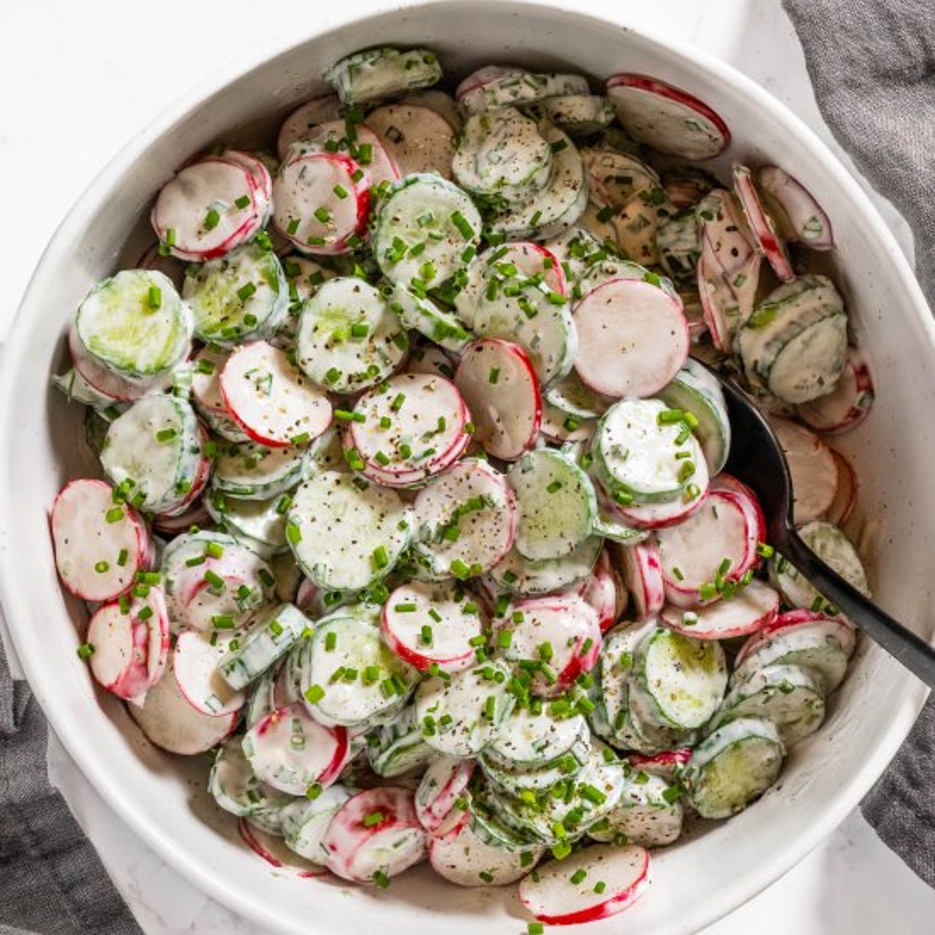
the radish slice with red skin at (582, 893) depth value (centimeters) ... 53
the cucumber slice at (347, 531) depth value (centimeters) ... 51
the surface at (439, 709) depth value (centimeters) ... 51
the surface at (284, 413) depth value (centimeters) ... 51
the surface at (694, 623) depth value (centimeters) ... 52
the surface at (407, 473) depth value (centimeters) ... 51
